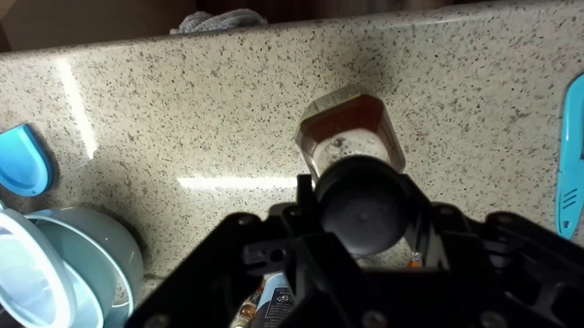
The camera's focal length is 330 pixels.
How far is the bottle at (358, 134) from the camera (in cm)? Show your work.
Real size ≈ 6.0 cm
Opposite edges: (302, 156), (390, 122)
Size in the image = √((390 − 302)² + (156 − 122)²) = 94 px
Distance = focal length × real size / size in the image = 330 × 6.0 / 94 = 21.1 cm
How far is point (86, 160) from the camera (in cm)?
48.7
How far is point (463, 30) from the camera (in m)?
0.333
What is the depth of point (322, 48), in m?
0.366
